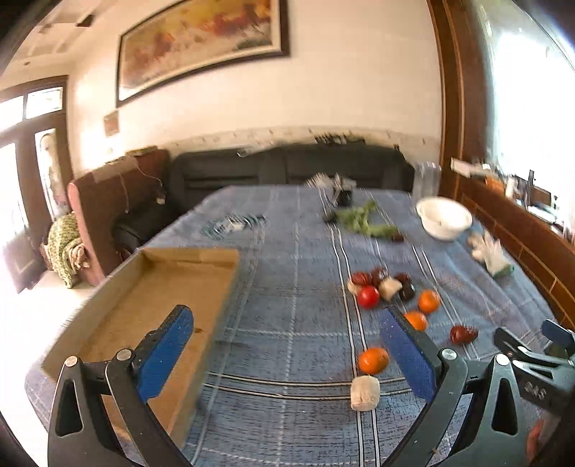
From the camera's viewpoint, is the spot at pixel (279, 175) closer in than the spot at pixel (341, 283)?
nope
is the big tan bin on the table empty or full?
The tan bin looks empty.
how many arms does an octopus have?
An octopus has eight arms.
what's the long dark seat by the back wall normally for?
sitting on
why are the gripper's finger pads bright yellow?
they're blue, not yellow
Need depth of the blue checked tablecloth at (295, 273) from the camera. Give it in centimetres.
approximately 34.7 centimeters
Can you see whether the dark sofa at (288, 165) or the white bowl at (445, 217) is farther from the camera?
the dark sofa
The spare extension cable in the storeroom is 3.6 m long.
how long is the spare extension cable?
The spare extension cable is 3.6 m long.
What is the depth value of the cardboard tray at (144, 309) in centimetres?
approximately 26.1 centimeters
